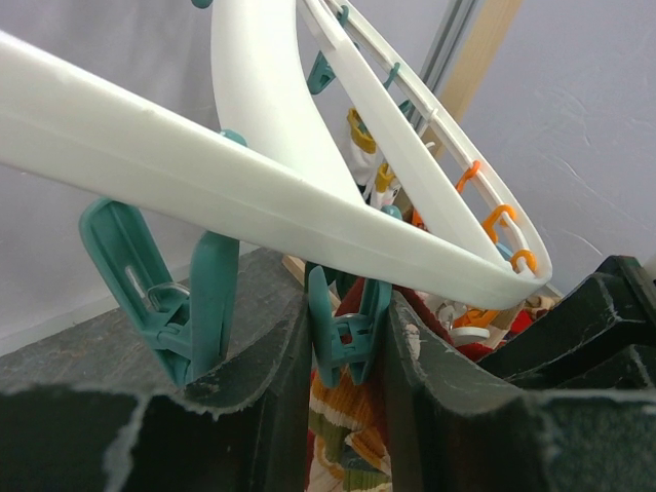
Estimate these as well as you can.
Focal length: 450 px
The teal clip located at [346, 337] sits 17 millimetres from the gripper's fingertips.
